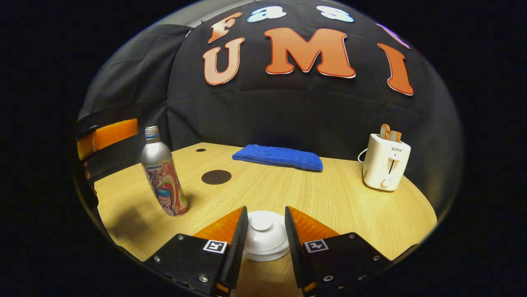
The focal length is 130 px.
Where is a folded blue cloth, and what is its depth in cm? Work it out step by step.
Pixel: (278, 157)
Opposite edges: (238, 151), (322, 163)
Apparent span = √((322 - 238)² + (163 - 151)²) = 85 px
Actual span ≈ 36.7 cm
Depth = focal length · actual span / apparent span = 130 · 36.7 / 85 = 56.1 cm
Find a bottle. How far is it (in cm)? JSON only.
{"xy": [164, 179], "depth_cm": 18.0}
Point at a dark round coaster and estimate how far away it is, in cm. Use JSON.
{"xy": [216, 177], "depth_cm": 40.7}
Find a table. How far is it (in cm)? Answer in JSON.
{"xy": [329, 198], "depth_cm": 29.0}
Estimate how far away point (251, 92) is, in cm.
56.8
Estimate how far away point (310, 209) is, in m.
0.26
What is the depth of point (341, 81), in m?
0.38
